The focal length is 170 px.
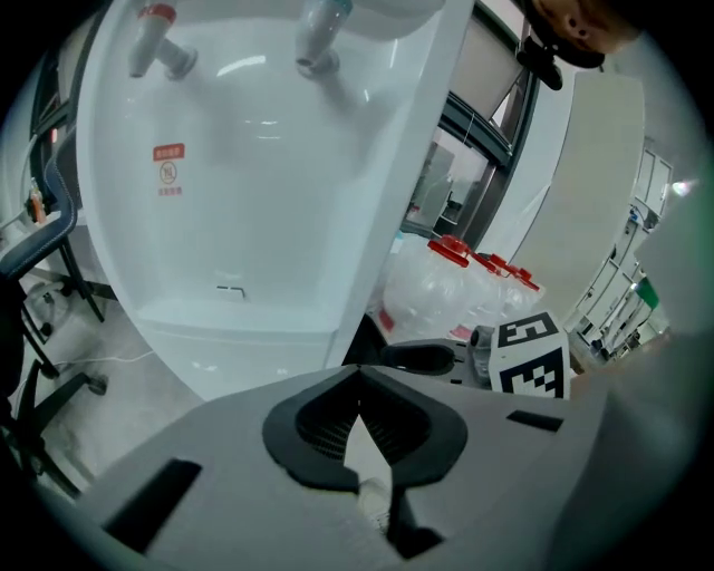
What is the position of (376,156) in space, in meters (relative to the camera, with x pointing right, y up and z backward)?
(0.015, 0.094, -0.109)

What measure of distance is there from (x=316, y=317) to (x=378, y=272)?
9.1cm

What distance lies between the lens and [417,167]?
0.107 metres

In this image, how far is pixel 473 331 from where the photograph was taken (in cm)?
16.0

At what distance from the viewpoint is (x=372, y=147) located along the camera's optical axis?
10.7 centimetres

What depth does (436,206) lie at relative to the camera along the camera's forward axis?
1.031 metres

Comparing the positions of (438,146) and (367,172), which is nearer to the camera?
(367,172)

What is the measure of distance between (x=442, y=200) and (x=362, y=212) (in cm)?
116.2

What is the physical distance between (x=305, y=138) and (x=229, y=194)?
74 millimetres

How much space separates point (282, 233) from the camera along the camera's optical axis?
0.140 meters

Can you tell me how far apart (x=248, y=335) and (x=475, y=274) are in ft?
1.978

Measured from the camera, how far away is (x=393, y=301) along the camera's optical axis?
0.495 meters

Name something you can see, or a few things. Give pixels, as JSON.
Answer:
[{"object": "door", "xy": [247, 358]}]

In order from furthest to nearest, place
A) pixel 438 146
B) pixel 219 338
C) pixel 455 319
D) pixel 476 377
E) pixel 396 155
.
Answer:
pixel 438 146
pixel 455 319
pixel 219 338
pixel 476 377
pixel 396 155

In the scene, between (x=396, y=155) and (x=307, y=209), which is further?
(x=307, y=209)

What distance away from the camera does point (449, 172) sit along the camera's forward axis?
2.908ft

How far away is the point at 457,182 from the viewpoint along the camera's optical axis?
0.936 meters

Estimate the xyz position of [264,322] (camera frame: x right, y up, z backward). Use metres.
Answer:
(-0.099, -0.045, -0.168)
